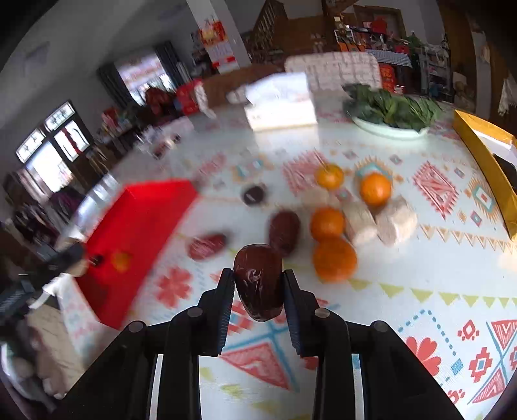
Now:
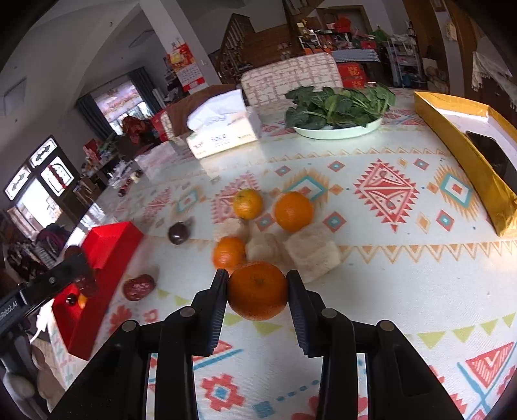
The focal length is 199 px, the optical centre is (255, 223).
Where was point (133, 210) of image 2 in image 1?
[178, 172]
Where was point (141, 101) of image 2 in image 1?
[164, 73]
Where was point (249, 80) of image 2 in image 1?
[292, 65]
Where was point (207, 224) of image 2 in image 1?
[282, 190]
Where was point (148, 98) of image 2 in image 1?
[172, 71]
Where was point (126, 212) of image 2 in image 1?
[167, 173]
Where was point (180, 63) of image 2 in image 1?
[212, 40]
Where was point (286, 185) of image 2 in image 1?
[355, 167]
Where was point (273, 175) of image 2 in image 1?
[341, 157]
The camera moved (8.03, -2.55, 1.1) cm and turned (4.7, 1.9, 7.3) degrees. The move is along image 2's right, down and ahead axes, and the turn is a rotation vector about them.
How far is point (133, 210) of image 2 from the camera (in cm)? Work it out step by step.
Same point in image 1: (178, 172)
Lens distortion: too large to triangulate
Estimated depth ≈ 38.2 cm
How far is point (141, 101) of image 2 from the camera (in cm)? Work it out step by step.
Same point in image 1: (164, 73)
Lens distortion: too large to triangulate
Estimated depth ≈ 480.2 cm
